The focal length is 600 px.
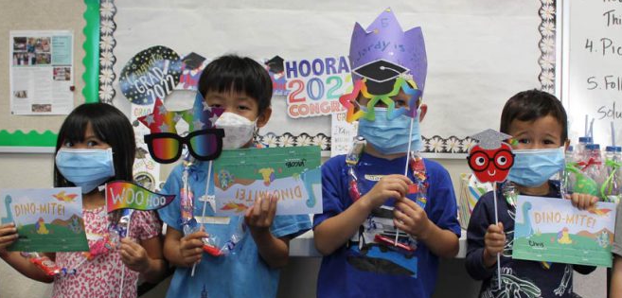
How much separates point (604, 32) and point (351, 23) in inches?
45.2

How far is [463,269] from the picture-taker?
2538 millimetres

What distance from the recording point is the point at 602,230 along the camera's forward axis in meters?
1.70

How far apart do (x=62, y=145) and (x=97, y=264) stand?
39 cm

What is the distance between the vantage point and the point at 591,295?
8.55 ft

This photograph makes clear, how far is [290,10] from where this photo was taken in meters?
2.64

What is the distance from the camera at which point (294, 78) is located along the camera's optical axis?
263 cm

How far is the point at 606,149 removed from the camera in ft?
6.72

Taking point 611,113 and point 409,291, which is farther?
point 611,113

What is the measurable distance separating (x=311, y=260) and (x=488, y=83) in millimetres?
1096

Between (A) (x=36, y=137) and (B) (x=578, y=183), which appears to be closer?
(B) (x=578, y=183)

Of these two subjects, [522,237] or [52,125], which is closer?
[522,237]

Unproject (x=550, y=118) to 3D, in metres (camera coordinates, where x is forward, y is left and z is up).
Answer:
(1.81, -0.75, 0.09)

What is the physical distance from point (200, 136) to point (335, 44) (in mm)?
1038

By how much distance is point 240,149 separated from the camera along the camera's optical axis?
172cm

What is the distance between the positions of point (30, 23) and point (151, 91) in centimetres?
64

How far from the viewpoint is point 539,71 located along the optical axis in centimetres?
260

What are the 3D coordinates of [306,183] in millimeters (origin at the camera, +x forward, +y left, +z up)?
(1675, 11, -94)

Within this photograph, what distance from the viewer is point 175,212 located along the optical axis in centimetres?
189

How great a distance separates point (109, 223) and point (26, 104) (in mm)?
1139

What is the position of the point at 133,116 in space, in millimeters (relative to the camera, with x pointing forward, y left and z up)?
(2662, 766, 142)
